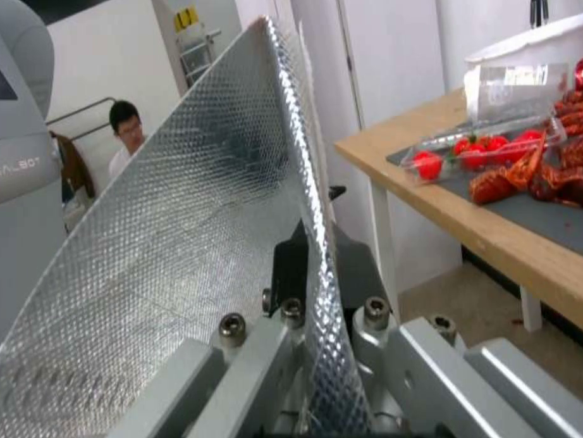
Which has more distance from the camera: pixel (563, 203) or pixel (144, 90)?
Pixel (144, 90) is more distant.

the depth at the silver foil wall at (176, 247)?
I'd say 168 mm.

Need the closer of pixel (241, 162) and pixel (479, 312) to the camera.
Pixel (241, 162) is closer.

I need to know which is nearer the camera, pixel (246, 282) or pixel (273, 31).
Pixel (273, 31) sits closer.

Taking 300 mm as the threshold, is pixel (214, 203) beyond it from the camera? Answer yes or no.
No.

